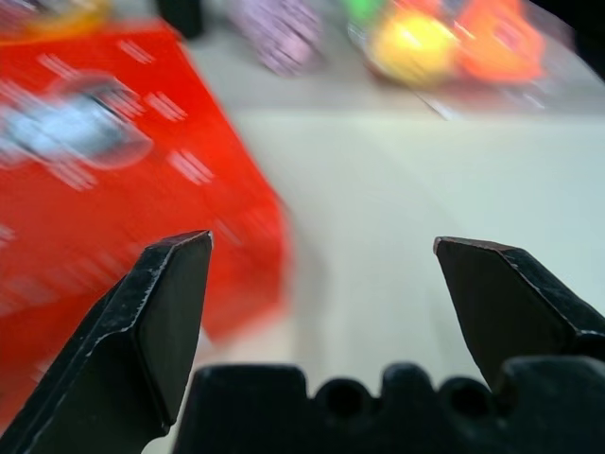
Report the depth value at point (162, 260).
0.073 m
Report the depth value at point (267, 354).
0.161 m
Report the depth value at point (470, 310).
0.088 m
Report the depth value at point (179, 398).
0.073 m
